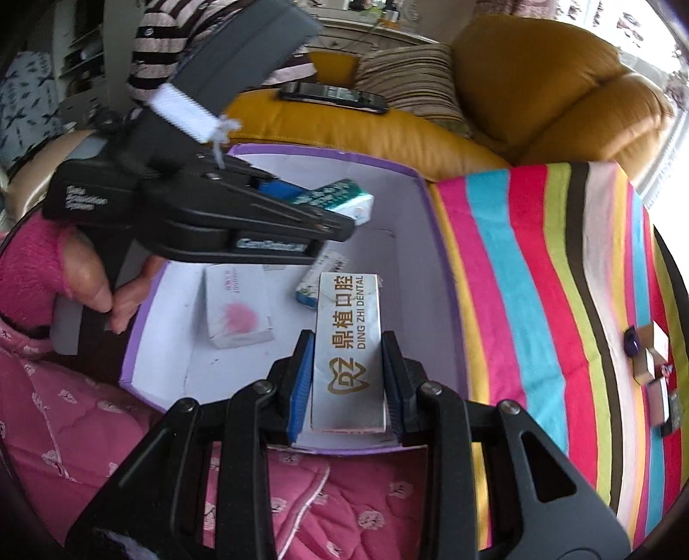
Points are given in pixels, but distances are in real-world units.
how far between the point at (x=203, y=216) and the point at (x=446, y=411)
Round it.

0.09 metres

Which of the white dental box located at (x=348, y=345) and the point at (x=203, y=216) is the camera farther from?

The white dental box located at (x=348, y=345)

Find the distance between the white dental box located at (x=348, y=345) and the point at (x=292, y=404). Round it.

0.04 metres

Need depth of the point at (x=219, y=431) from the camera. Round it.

0.06 metres

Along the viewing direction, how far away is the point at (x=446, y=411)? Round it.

0.06 metres

